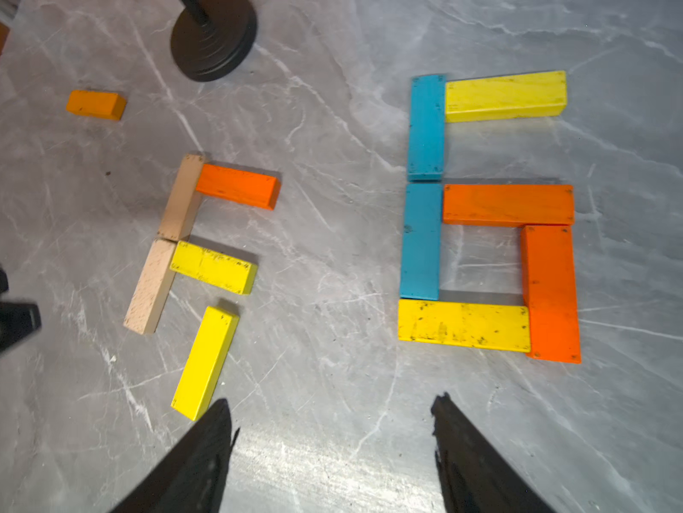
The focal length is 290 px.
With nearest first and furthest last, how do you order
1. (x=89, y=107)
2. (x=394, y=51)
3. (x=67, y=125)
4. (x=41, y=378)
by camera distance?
(x=394, y=51) < (x=41, y=378) < (x=89, y=107) < (x=67, y=125)

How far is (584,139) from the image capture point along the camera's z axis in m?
0.235

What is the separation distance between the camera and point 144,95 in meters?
0.367

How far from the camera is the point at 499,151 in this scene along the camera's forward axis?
24.9cm

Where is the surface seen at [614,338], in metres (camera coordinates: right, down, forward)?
(0.191, 0.054, 0.209)

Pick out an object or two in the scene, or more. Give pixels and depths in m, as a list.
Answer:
- microphone stand [213, 39]: 0.329 m
- top yellow bar [505, 95]: 0.242 m

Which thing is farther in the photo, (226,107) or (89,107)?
(89,107)

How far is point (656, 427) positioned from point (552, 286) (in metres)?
0.101

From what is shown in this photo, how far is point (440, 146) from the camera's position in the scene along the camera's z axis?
0.247 metres

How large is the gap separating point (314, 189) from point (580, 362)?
0.242m

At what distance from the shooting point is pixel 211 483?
8.2 centimetres

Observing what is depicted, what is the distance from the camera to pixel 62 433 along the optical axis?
0.302 meters

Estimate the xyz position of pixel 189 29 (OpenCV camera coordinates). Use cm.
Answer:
(-18.5, -25.8, 33.9)

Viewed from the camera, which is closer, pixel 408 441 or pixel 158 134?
pixel 408 441

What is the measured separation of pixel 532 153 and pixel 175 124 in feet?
1.259

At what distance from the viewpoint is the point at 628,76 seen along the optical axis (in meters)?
0.236

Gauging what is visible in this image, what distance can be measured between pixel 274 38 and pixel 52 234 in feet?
1.200

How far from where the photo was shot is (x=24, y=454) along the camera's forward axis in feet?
1.012
